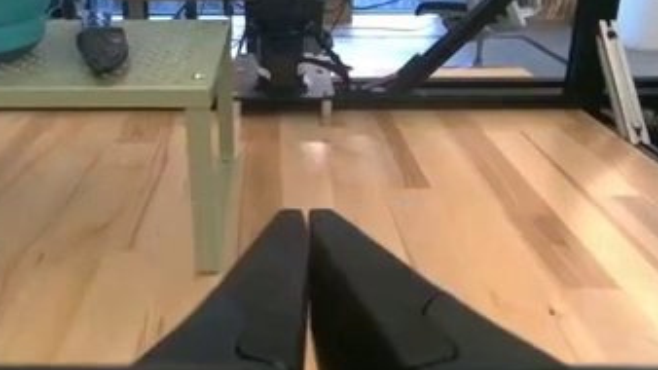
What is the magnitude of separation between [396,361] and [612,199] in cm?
54.8

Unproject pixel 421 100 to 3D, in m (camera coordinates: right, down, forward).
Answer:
(0.108, -0.102, 0.763)

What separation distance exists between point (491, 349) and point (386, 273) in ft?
0.065

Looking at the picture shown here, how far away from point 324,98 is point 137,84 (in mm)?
384

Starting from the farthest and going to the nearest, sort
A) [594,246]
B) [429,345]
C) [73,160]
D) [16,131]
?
[16,131], [73,160], [594,246], [429,345]

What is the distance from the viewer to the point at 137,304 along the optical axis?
39.7 cm

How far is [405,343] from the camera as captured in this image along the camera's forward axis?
6.5 cm

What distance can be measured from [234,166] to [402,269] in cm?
52.1

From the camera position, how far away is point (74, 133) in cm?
65.8

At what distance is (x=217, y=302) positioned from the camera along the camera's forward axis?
0.071 metres

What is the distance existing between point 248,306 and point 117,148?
0.592 metres

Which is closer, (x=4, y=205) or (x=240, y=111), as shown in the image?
(x=4, y=205)

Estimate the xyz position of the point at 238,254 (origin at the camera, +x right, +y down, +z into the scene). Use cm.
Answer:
(-6.7, 5.0, 45.9)

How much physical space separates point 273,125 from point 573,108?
1.191 feet

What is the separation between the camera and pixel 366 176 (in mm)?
588

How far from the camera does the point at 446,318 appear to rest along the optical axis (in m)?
0.071

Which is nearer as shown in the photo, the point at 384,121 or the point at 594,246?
the point at 594,246

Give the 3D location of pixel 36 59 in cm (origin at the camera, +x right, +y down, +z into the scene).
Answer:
(-20.7, -8.8, 42.0)

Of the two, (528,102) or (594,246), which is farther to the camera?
(528,102)

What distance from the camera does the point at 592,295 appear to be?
1.427 ft

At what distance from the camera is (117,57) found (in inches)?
15.11

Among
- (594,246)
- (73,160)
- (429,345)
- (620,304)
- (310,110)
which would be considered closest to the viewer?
(429,345)

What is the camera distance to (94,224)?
483mm
